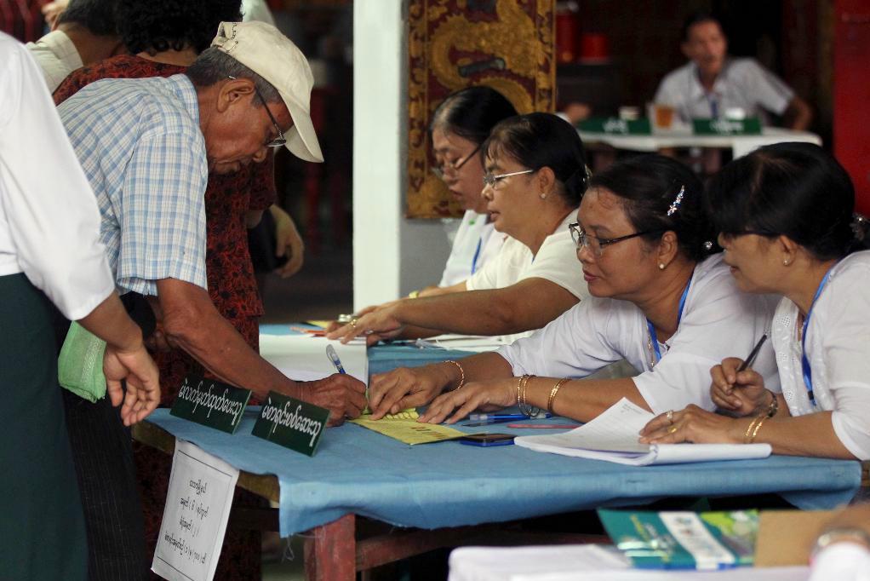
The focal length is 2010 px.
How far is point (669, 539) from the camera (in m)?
2.769
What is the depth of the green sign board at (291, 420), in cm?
379.0
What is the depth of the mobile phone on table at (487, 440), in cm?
396.9
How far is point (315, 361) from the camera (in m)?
5.820
